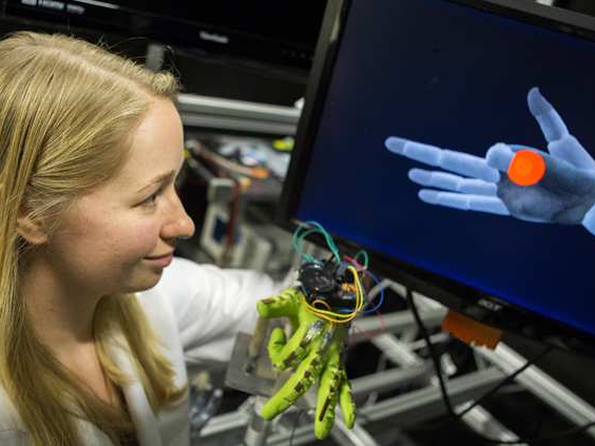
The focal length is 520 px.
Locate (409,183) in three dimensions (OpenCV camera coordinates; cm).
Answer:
(16, -6, 75)

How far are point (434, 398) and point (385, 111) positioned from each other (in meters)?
0.59

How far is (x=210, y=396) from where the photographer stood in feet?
3.89

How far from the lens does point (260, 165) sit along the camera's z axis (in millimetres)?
1379

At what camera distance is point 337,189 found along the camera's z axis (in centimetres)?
79

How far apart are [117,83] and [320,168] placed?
34 cm

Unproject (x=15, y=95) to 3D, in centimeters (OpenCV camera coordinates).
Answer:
(-28, -13, 52)

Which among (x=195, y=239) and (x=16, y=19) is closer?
(x=16, y=19)

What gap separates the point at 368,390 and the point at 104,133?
2.29ft

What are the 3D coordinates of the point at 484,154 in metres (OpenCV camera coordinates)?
(0.25, -0.09, 0.71)

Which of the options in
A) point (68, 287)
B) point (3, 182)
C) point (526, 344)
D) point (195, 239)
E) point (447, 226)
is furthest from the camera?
point (195, 239)

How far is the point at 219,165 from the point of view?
135cm

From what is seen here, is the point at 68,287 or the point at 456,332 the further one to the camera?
the point at 456,332

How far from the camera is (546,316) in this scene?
28.6 inches

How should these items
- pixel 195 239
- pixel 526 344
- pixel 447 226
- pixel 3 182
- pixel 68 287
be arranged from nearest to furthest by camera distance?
pixel 3 182
pixel 68 287
pixel 447 226
pixel 526 344
pixel 195 239

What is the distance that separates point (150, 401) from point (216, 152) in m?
0.79

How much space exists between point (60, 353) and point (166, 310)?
0.19 metres

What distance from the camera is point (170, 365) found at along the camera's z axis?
82 centimetres

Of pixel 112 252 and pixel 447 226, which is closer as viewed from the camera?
pixel 112 252

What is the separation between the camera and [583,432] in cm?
97

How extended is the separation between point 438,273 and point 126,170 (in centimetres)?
46

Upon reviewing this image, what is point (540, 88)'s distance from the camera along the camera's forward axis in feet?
2.18

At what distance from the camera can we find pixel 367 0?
716 mm
